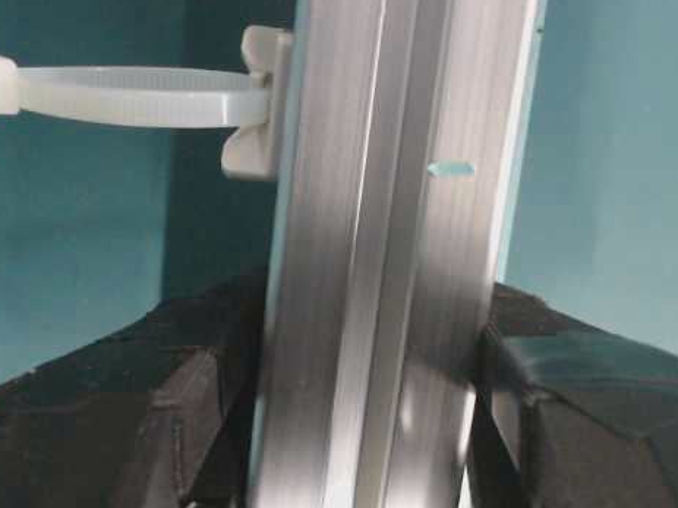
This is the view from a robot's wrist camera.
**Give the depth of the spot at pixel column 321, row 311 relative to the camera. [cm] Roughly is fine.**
It's roughly 12cm from the lens.

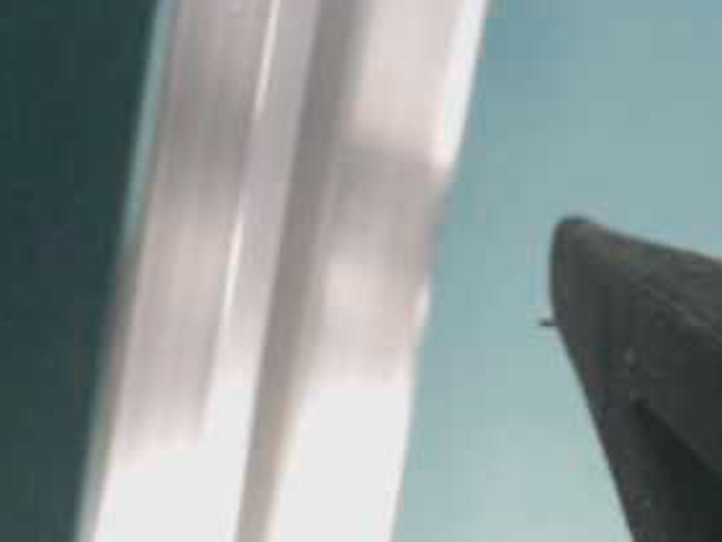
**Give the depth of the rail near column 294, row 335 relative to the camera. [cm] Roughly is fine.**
It's roughly 16cm from the lens.

